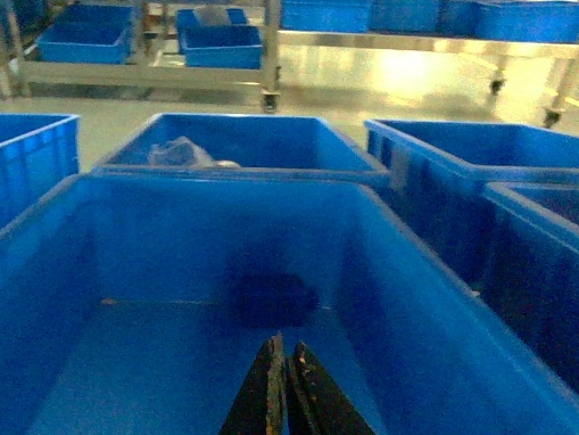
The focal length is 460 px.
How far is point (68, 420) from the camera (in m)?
0.39
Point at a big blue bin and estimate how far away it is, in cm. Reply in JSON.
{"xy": [59, 378], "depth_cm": 43.1}
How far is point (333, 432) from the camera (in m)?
0.07
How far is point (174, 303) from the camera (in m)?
0.55
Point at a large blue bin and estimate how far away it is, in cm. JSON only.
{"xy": [292, 137], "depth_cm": 93.9}
